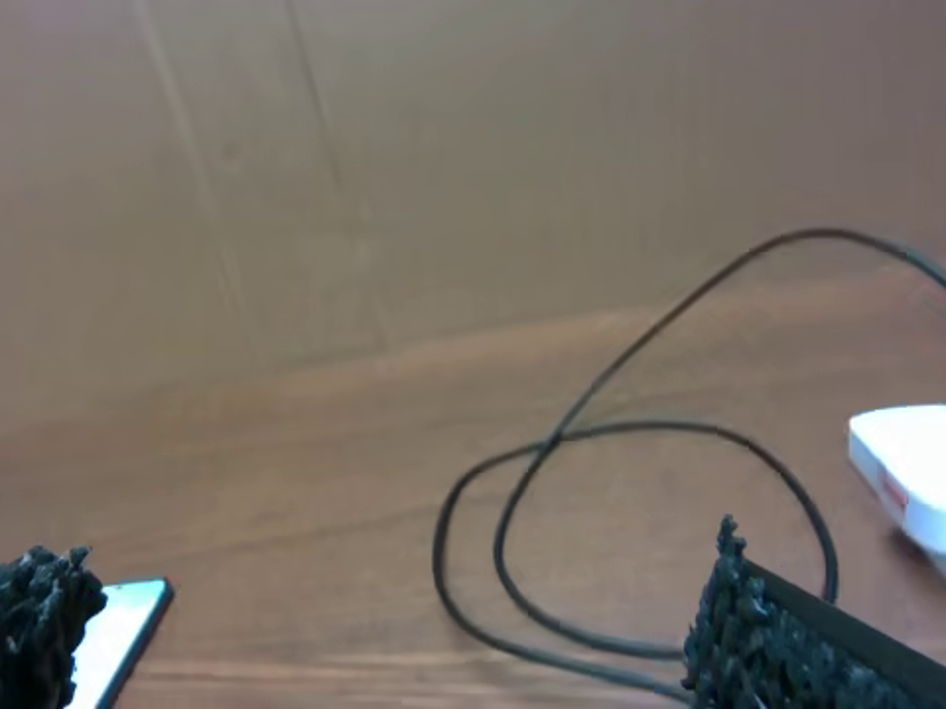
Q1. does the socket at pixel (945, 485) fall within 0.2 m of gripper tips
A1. nope

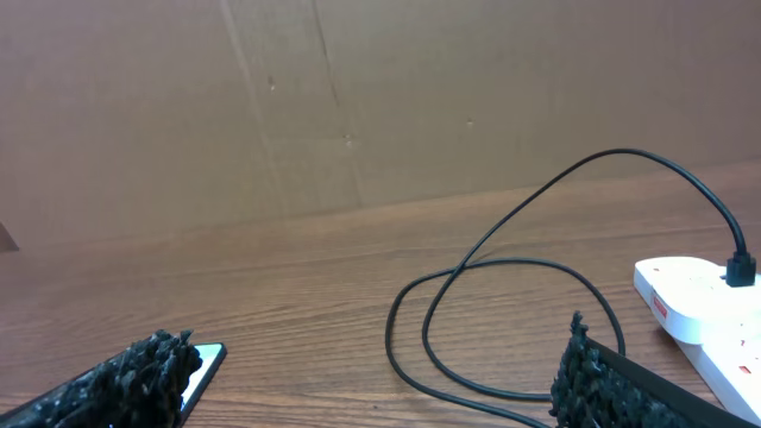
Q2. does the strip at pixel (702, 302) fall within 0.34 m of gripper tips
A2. yep

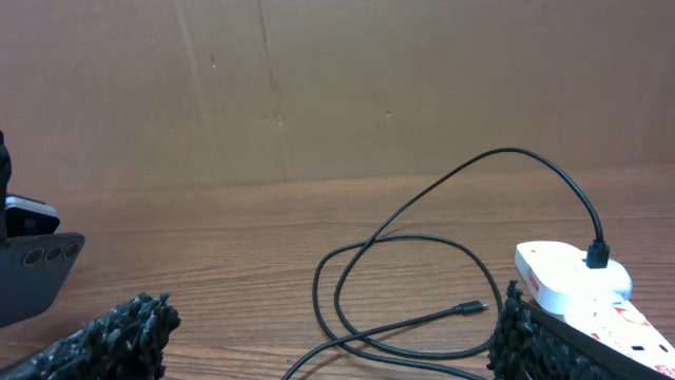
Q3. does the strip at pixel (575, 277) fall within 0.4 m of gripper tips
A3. yep

